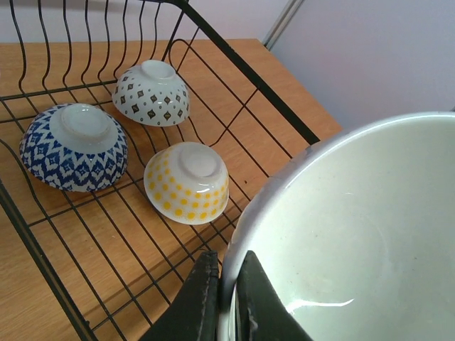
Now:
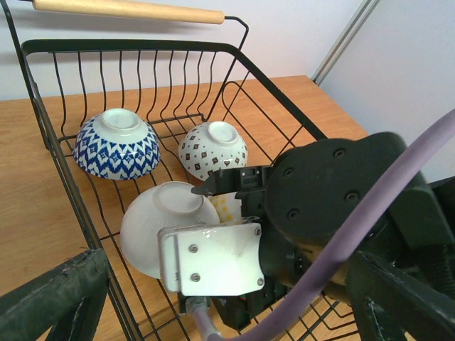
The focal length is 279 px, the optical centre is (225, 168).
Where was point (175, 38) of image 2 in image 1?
out of view
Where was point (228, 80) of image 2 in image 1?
[175, 38]
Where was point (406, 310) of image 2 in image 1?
on the gripper
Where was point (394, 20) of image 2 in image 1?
out of view
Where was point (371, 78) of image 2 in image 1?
[320, 44]
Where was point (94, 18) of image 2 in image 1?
out of view
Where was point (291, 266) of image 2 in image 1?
hidden
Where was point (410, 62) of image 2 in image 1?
[357, 29]
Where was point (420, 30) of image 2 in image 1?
out of view
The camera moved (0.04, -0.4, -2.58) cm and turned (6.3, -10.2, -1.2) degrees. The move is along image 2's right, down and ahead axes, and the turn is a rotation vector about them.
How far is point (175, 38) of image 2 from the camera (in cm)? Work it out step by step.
In image 1: out of view, so can't triangulate
Depth ≈ 50.6 cm
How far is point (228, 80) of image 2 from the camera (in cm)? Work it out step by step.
In image 1: (175, 38)
Lens distortion: small
Without the rotation = (175, 38) rotated by (-6.3, 10.2, 1.2) degrees = (229, 75)
Parallax in y = 75 - 80 = -5 px, too small to triangulate
Depth ≈ 68.2 cm
